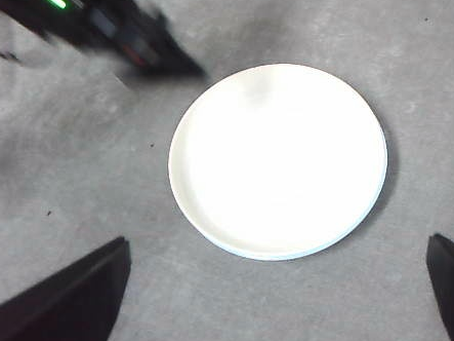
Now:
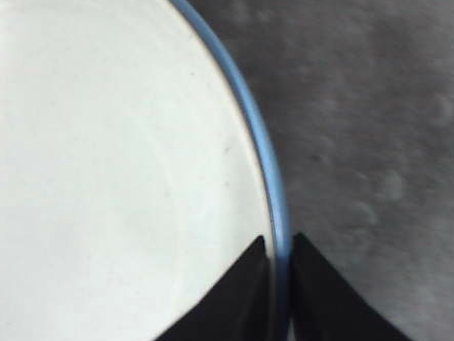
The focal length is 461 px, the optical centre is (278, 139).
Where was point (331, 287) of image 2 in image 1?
on the gripper
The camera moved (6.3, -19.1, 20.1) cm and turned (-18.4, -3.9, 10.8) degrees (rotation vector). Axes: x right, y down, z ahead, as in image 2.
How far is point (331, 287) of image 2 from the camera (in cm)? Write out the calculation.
In image 1: it moves with the camera, so can't triangulate
Depth by eye ≈ 9.2 cm
